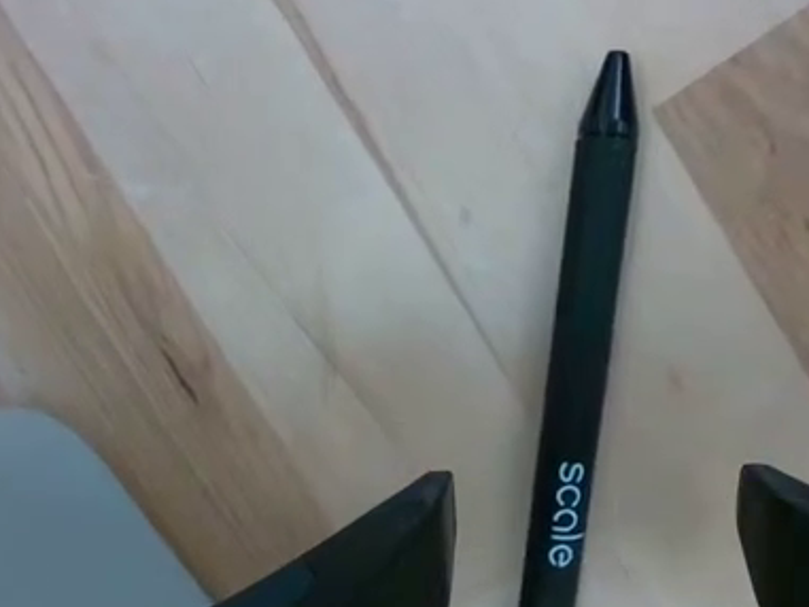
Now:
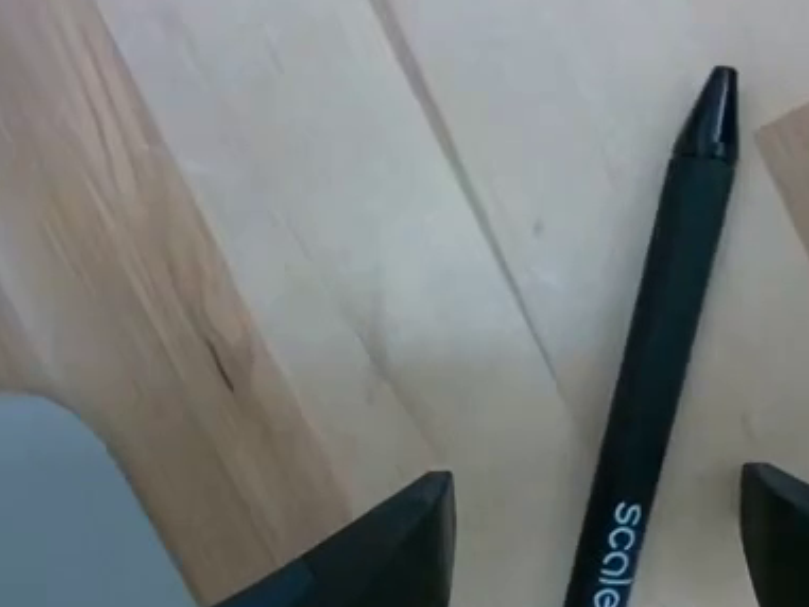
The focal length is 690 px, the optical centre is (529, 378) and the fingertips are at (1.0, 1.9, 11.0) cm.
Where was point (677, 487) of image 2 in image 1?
[616, 438]
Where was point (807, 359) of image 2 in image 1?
[722, 310]
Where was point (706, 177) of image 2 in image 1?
[610, 153]
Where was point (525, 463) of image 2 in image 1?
[475, 437]
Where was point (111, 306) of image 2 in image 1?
[69, 327]
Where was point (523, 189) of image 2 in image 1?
[447, 182]
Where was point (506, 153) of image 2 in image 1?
[427, 150]
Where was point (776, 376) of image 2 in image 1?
[695, 328]
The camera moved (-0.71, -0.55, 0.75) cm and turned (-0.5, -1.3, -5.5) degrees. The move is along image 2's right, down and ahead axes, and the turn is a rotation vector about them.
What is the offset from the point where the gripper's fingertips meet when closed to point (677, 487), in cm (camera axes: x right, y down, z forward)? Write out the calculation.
Match in image 1: (616, 438)
Lens distortion: small
Corrected for the turn = (616, 438) rotated by (0.5, 1.3, 5.5) degrees = (626, 441)
Disparity in x = 626 − 677 = -51 px
Pixels from centre = 626 − 529 = 97 px
Depth = (focal length × move right − pixels from centre × move ahead) / disparity = (690 × (-0.71) − 97 × 0.75) / (-51) = (-489.9 − 72.75) / (-51) = -562.65 / (-51) = 11.0 cm
Right of the camera = (x − centre x) × depth / focal length = (677 − 529) × 11.0 / 690 = 2.4 cm
Down from the camera = (y − centre y) × depth / focal length = (487 − 378) × 11.0 / 690 = 1.7 cm
Offset = (right, down, depth) − fingertips = (2.4, 1.7, 11.0) − (1.0, 1.9, 11.0) = (1.4, -0.2, 0.0) cm
Between the fingers? yes
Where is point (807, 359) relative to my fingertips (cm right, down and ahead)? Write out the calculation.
Match in image 1: (722, 310)
Lens distortion: small
Corrected for the turn = (722, 310) rotated by (0.5, 1.3, 5.5) degrees = (745, 323)
Disparity in x = 745 − 807 = -62 px
Pixels from centre = 745 − 529 = 216 px
Depth = (focal length × move right − pixels from centre × move ahead) / disparity = (690 × (-0.71) − 216 × 0.75) / (-62) = (-489.9 − 162) / (-62) = -651.9 / (-62) = 10.5 cm
Right of the camera = (x − centre x) × depth / focal length = (807 − 529) × 10.5 / 690 = 4.2 cm
Down from the camera = (y − centre y) × depth / focal length = (359 − 378) × 10.5 / 690 = -0.3 cm
Offset = (right, down, depth) − fingertips = (4.2, -0.3, 10.5) − (1.0, 1.9, 11.0) = (3.2, -2.2, -0.5) cm
Between the fingers? no
